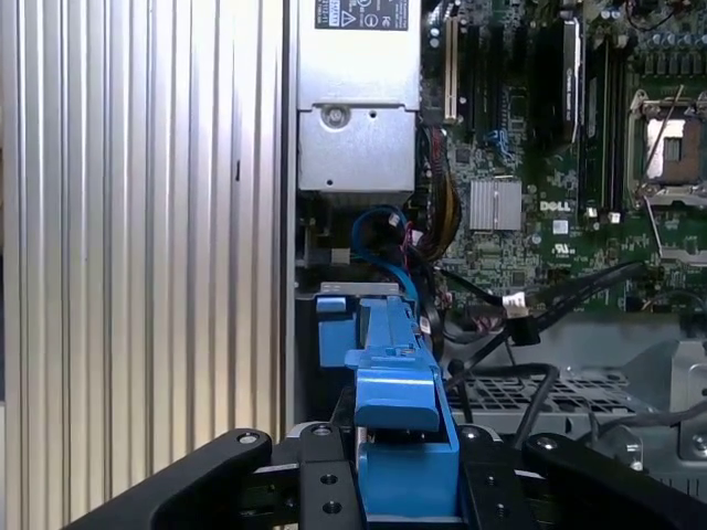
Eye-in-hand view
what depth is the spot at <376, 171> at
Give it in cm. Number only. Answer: 23.4
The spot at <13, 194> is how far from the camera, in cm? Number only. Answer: 40.4
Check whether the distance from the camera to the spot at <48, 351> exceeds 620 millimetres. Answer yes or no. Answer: no
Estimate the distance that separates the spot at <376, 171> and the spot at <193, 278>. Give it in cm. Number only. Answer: 24.2
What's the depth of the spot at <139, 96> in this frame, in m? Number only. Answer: 0.400
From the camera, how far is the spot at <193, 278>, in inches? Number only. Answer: 15.9
